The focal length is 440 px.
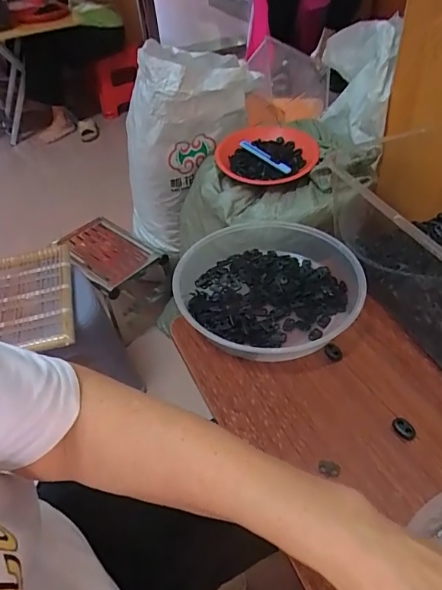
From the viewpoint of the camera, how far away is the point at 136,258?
1198 millimetres

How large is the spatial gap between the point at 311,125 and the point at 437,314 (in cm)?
61.6

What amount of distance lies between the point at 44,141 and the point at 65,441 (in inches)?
85.35

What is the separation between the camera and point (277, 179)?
809 millimetres

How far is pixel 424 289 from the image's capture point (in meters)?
0.509

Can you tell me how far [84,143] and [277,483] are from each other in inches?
90.20

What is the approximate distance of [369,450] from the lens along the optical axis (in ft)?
1.363

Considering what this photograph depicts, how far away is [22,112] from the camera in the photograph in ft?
7.549

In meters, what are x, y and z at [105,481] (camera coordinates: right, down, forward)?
(-0.078, 0.126, 0.296)

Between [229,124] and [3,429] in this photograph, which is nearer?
[3,429]

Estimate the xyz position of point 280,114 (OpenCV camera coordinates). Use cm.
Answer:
(14.2, -42.8, 103.9)

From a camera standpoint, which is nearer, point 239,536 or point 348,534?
point 348,534

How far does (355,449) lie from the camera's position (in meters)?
0.417

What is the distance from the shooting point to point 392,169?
2.958 ft

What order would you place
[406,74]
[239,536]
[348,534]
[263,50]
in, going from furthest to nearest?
[263,50] > [406,74] > [239,536] > [348,534]

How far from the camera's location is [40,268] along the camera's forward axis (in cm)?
97.1

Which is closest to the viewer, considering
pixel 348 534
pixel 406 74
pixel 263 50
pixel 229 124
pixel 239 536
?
pixel 348 534

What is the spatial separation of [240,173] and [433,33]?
1.289ft

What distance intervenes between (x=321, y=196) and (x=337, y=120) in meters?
0.278

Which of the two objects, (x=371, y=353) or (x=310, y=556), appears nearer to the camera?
(x=310, y=556)

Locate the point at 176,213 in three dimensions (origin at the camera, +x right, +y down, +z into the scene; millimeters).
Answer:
(-108, -198, 1057)

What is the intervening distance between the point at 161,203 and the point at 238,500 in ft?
2.878

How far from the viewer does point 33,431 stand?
0.888ft
